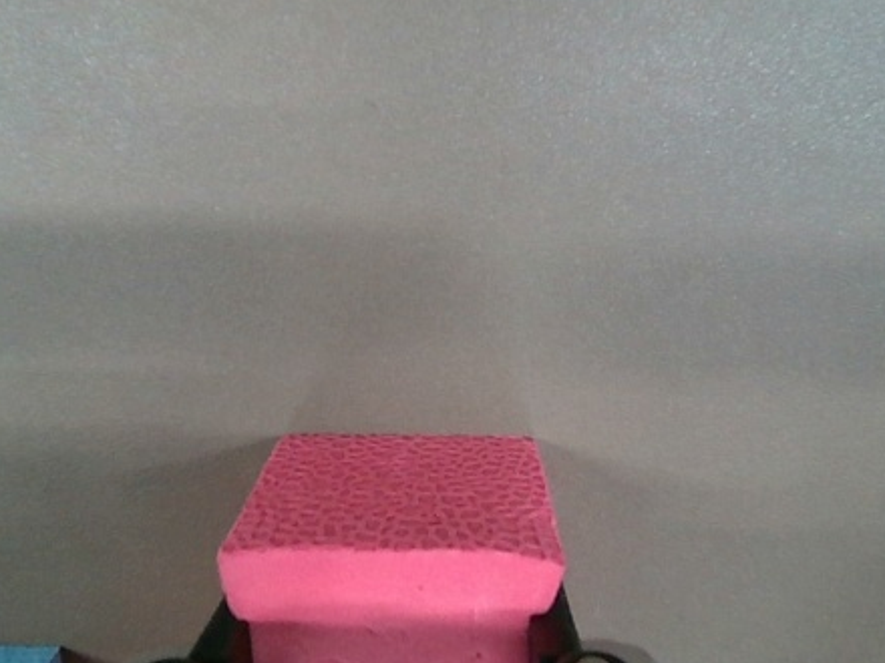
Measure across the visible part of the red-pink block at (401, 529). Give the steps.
Physical size ~ 5.7 cm
Opposite edges: (232, 529), (556, 529)
Size in pixels = 556 - 232 = 324 px
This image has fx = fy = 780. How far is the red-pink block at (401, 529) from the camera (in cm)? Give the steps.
Distance from the camera = focal length * physical size / size in pixels = 780 * 5.7 / 324 = 13.7 cm
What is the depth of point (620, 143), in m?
0.173
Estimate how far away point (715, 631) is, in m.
0.196
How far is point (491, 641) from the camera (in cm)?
12.9
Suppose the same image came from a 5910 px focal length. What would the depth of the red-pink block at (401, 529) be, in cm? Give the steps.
Distance from the camera = focal length * physical size / size in pixels = 5910 * 5.7 / 324 = 104.0 cm
